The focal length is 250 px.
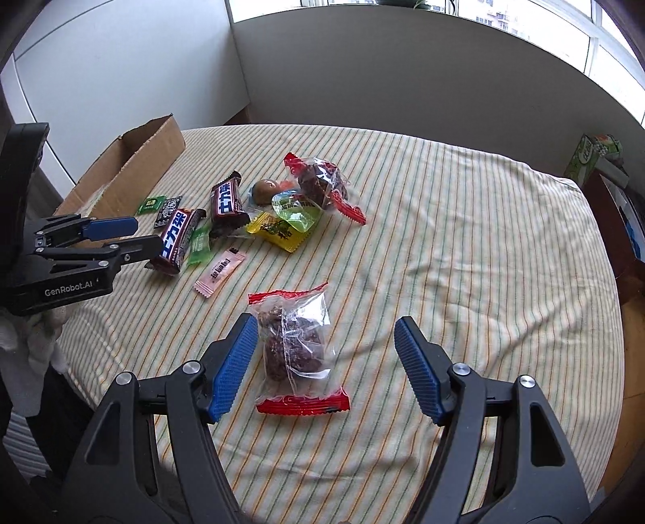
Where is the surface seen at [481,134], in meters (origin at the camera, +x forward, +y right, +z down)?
(0.545, 0.453, -0.345)

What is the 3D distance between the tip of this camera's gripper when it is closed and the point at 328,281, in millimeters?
53

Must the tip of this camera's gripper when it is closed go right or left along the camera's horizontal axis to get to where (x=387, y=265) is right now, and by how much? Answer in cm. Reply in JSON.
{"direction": "right", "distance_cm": 4.7}

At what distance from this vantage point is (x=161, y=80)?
380 mm

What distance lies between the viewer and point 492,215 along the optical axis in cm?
19.7

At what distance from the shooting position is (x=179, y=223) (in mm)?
206

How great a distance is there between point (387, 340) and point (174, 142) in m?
0.379

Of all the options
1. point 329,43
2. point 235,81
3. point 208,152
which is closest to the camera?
point 208,152

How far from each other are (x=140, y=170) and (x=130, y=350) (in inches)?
8.71

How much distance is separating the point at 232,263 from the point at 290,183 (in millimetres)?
94

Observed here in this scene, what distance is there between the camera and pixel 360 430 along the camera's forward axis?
0.387 feet

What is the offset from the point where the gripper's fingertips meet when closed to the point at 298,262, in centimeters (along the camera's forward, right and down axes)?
(6.2, -2.0, -3.0)

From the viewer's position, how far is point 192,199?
0.826 feet

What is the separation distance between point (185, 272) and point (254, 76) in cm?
73.4

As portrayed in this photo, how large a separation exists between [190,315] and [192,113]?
602 millimetres

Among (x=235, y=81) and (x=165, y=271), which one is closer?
(x=165, y=271)

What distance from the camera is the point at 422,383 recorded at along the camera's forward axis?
7.6 cm

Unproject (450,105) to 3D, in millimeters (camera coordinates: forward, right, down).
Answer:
(521, 345, -404)

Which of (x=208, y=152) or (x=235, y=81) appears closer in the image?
(x=208, y=152)

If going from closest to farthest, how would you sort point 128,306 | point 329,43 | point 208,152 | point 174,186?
point 128,306 < point 174,186 < point 208,152 < point 329,43

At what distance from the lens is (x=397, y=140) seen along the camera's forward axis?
10.76 inches

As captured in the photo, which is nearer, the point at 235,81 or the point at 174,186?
the point at 174,186

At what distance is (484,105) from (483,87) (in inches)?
2.11

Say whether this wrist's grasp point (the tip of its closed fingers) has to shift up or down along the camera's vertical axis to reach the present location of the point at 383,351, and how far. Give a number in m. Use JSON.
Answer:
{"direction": "down", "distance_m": 0.025}

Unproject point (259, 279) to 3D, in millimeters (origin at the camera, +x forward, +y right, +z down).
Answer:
(185, -49, 19)

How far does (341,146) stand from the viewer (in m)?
0.274

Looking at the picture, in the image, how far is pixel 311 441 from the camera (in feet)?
0.383
